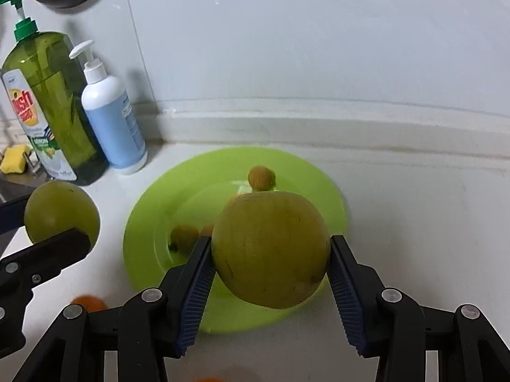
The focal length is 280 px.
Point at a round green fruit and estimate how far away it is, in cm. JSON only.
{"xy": [270, 239], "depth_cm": 9.7}
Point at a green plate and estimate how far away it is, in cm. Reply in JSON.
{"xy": [192, 193], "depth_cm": 30.9}
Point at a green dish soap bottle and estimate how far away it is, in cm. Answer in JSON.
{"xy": [45, 83], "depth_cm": 24.4}
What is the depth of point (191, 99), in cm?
37.0
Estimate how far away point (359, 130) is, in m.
0.341
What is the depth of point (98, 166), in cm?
35.1
